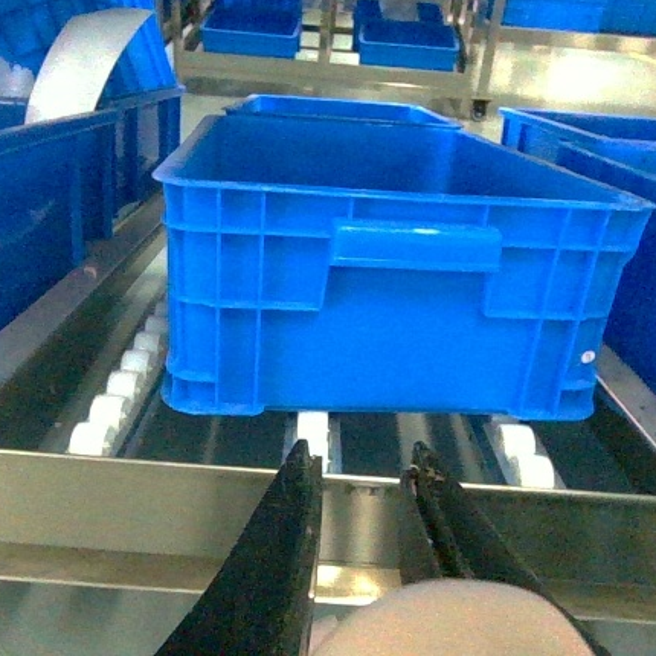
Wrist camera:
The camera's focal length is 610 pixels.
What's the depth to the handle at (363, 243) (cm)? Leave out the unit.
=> 35.8
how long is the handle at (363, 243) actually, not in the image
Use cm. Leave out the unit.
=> 10.2
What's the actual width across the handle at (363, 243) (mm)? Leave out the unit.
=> 27
